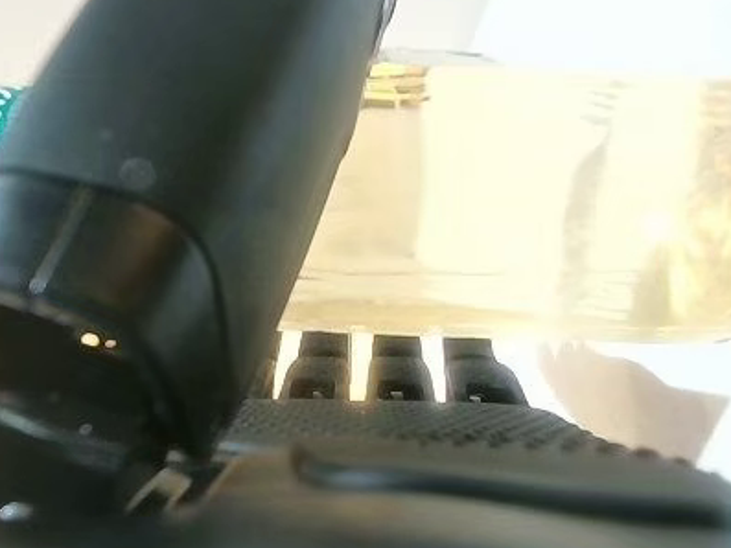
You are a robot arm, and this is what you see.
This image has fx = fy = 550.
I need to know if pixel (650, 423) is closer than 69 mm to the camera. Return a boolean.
false

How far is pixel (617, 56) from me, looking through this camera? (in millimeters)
about 183 mm

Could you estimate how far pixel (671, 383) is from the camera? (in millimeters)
about 149 mm

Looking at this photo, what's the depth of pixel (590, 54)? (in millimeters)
about 202 mm

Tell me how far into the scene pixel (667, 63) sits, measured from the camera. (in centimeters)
about 15.9 cm

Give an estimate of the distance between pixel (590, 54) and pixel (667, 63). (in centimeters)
about 4.7 cm

